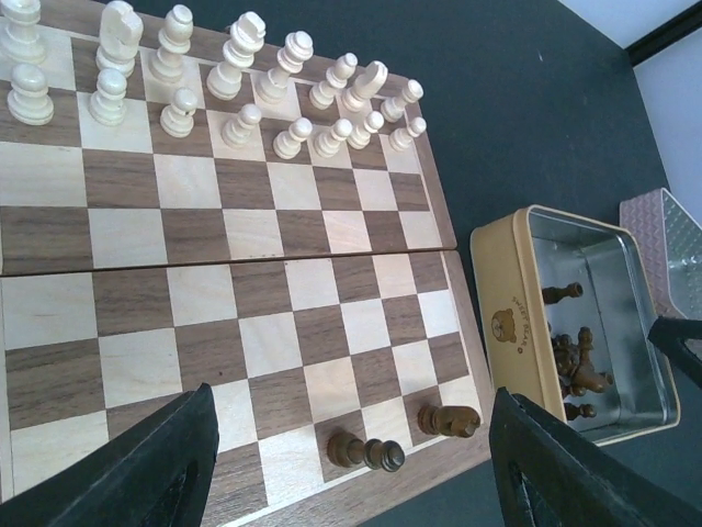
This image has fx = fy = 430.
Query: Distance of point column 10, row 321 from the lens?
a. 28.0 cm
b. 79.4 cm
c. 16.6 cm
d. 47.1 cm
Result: c
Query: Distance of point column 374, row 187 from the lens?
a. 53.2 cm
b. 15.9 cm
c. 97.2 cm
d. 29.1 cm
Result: d
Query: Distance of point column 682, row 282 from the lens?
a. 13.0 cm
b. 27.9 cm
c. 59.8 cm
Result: c
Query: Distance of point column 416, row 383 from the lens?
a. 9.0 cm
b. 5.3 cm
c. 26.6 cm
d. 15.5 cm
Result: c
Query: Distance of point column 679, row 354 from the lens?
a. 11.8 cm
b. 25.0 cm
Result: b
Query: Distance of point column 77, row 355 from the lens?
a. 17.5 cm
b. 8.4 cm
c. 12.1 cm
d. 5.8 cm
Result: a
